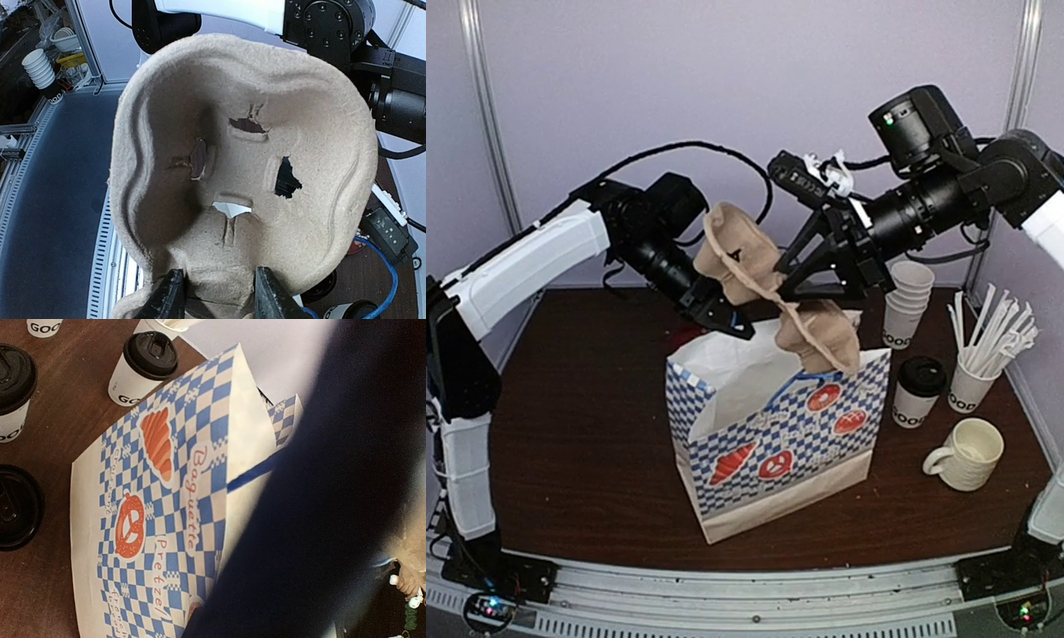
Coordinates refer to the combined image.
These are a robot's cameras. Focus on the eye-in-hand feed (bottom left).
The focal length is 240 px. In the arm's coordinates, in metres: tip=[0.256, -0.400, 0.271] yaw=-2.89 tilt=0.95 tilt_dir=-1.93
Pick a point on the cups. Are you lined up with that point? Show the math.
Cups: at (142, 368)
Spot straight below the gripper: (90, 577)
Offset right in the image: about -0.001 m
Offset up in the image: about 0.271 m
Image right, in the arm's axes = (cos(yaw), sin(yaw)) = (cos(-2.89), sin(-2.89)) = (-0.969, -0.249)
Image up, in the arm's axes = (-sin(yaw), cos(yaw)) = (0.249, -0.969)
Move = offset right * image right + offset up * image up = -0.001 * (-0.969, -0.249) + 0.271 * (0.249, -0.969) = (0.068, -0.262) m
New position = tip + move = (0.256, -0.400) + (0.068, -0.262) = (0.324, -0.662) m
Distance to move = sqrt(0.068^2 + (-0.262)^2) = 0.271 m
Lined up (within 0.02 m)? 0.271 >= 0.02, so no
